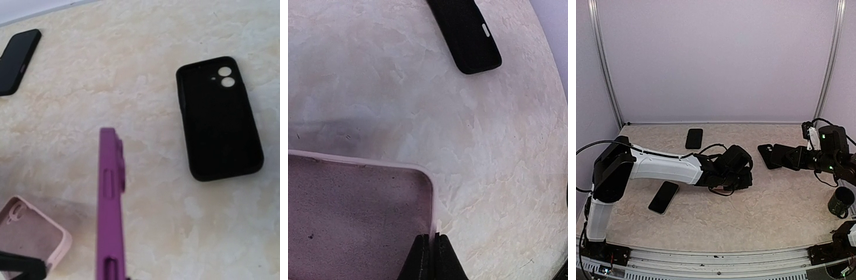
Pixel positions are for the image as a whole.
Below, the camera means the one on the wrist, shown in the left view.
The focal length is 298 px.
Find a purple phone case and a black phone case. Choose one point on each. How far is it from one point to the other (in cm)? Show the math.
Purple phone case: at (108, 204), depth ≈ 9.5 cm
Black phone case: at (219, 119), depth ≈ 31.3 cm
Difference across the image ≈ 13.0 cm
Depth difference = 31.3 - 9.5 = 21.8 cm
Distance = √(difference across the image² + depth difference²) = √(13.0² + 21.8²) = 25.4 cm
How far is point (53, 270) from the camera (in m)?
0.316
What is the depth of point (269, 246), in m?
0.241
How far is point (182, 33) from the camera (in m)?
0.404
